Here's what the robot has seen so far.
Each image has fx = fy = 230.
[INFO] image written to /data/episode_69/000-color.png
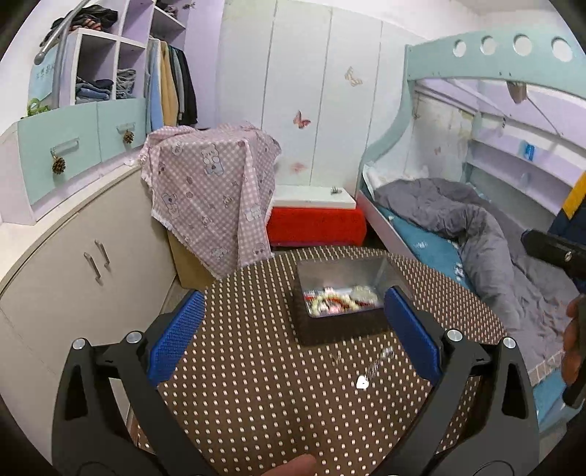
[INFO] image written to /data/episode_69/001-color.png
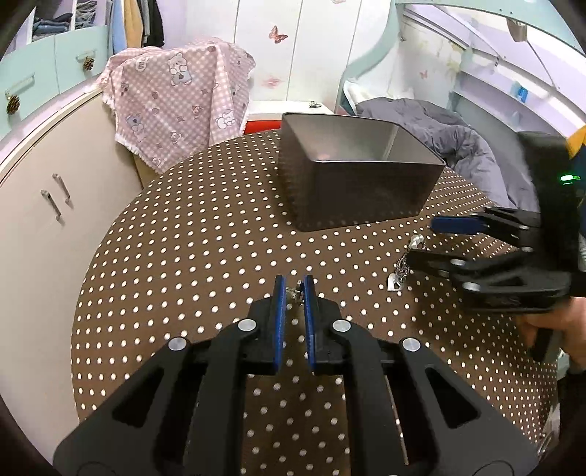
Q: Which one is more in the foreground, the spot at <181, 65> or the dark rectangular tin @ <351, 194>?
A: dark rectangular tin @ <351, 194>
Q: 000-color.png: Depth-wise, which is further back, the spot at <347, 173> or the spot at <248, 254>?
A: spot at <347, 173>
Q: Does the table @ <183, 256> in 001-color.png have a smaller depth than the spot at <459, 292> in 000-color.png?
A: yes
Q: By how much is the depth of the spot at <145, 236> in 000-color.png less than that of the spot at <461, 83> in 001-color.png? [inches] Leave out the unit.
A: 19.4
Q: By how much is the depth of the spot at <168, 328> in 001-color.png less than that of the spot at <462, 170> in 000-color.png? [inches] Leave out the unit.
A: 61.9
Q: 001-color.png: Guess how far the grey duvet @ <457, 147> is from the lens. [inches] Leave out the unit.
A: 33.6
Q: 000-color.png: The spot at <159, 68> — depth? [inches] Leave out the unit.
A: 29.8
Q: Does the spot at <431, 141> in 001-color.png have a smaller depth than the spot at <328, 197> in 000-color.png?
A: yes
